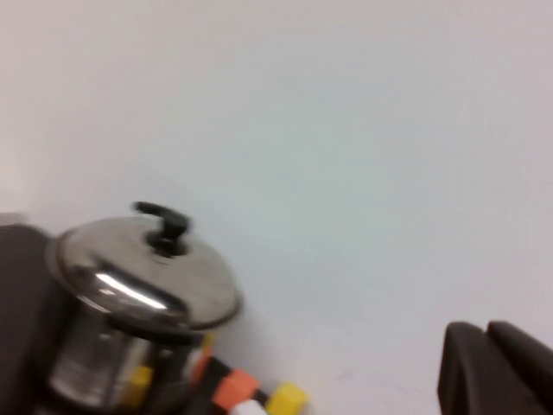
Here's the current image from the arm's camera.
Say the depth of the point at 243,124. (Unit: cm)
I'd estimate 62 centimetres.

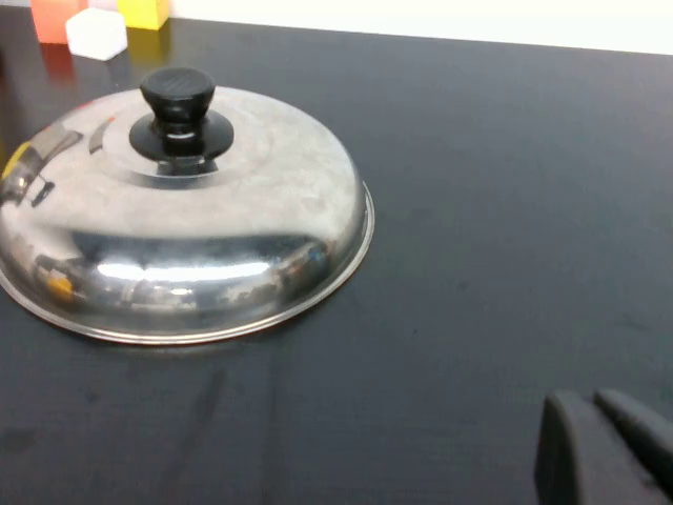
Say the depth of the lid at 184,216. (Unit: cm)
I'd estimate 29 centimetres.

